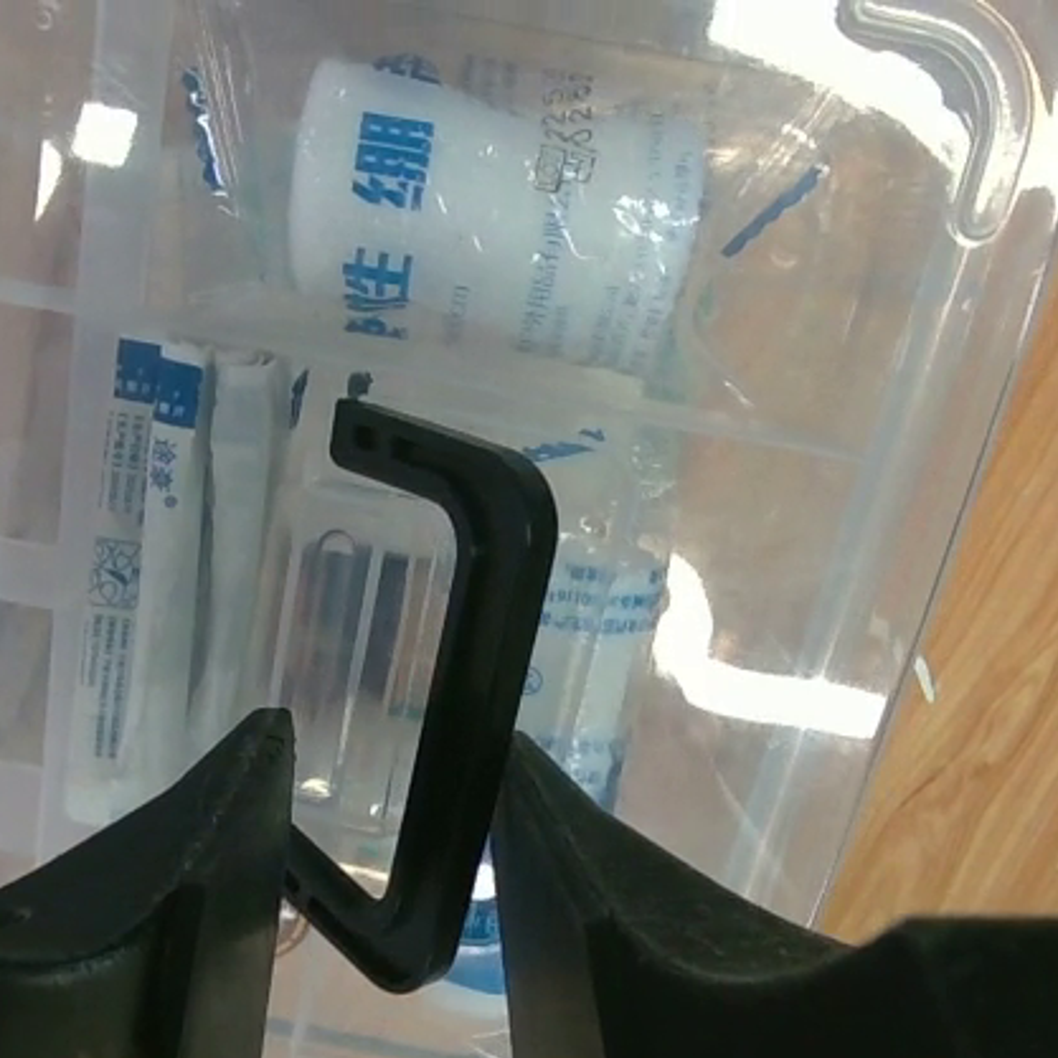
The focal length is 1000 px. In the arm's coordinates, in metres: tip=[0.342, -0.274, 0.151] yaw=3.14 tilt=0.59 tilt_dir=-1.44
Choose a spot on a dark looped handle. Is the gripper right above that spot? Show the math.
Dark looped handle: at (397, 937)
Spot straight below the gripper: (392, 726)
Error right in the image ≈ 0.004 m
Error up in the image ≈ -0.018 m
Image right, in the arm's axes = (cos(yaw), sin(yaw)) = (cos(3.14), sin(3.14)) = (-1.000, 0.002)
Image up, in the arm's axes = (-sin(yaw), cos(yaw)) = (-0.002, -1.000)
Move = error right * image right + error up * image up = 0.004 * (-1.000, 0.002) + (-0.018) * (-0.002, -1.000) = (-0.004, 0.018) m
Target = tip + move = (0.342, -0.274) + (-0.004, 0.018) = (0.338, -0.256) m
Distance to move = sqrt((-0.004)^2 + 0.018^2) = 0.018 m
Lined up (within 0.02 m)? 0.018 < 0.02, so yes
